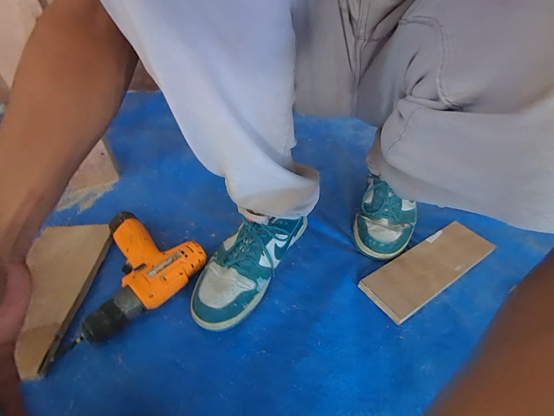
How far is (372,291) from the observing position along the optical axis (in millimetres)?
404

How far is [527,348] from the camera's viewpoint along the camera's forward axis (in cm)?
13.9

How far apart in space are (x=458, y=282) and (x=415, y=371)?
0.179 metres

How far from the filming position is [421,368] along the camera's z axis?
1.117 ft

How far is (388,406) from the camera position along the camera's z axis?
1.016 ft

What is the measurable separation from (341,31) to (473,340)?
429mm

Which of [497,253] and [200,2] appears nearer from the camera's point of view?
[200,2]

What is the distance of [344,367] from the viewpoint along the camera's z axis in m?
0.341

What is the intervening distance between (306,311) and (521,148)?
1.129 feet

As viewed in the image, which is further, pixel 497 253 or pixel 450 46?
pixel 497 253

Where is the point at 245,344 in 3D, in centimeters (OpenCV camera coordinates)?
(-4.4, 18.9, 36.5)

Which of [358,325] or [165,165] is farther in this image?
[165,165]

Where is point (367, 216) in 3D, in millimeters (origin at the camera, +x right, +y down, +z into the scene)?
(172, 16, 501)

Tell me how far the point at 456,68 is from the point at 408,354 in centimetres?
36.3

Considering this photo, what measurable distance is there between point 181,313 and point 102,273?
7.04 inches

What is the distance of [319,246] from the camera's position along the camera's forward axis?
19.37 inches

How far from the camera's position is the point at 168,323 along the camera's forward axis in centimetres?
38.4

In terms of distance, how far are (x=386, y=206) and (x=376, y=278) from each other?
136mm

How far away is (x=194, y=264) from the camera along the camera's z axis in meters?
0.423

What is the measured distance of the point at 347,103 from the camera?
40.2 centimetres

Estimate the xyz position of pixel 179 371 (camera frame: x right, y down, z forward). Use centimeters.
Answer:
(-12.6, 21.2, 34.3)

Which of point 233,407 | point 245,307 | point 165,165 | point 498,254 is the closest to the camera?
point 233,407

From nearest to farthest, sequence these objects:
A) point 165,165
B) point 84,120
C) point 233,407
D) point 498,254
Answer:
point 84,120
point 233,407
point 498,254
point 165,165
